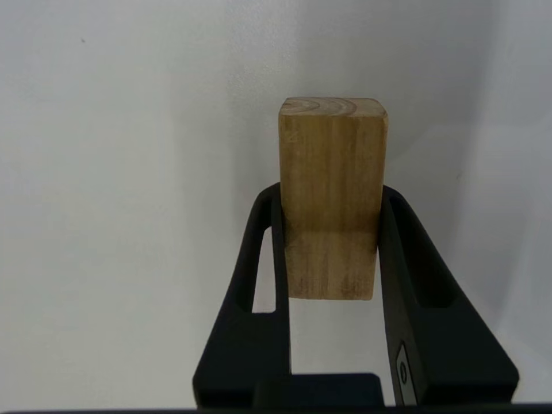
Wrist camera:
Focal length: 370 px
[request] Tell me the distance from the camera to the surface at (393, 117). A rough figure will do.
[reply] It's 12 cm away.
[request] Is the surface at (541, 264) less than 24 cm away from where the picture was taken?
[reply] yes
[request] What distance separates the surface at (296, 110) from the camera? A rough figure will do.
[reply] Its depth is about 10 cm.
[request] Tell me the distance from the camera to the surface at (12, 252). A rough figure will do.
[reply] 17 cm or so.
